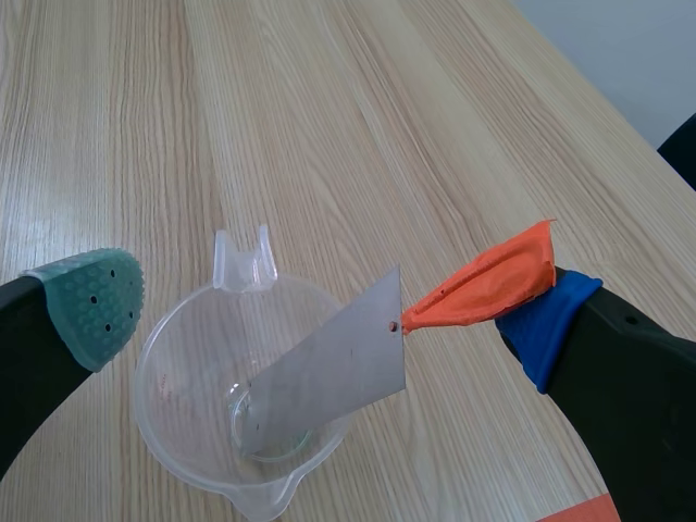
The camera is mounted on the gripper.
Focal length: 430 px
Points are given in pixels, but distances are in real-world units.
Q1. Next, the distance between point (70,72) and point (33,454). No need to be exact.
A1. about 13 inches

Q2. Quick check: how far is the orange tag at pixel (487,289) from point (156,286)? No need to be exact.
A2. about 10 inches

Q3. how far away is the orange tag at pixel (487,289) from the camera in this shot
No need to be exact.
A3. about 4 inches

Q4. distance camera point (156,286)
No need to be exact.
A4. about 11 inches

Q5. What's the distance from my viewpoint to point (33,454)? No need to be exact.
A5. about 9 inches

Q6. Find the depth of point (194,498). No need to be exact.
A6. about 9 inches

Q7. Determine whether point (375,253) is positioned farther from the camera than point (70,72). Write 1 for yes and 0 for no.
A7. 0

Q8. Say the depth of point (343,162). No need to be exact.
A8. about 14 inches

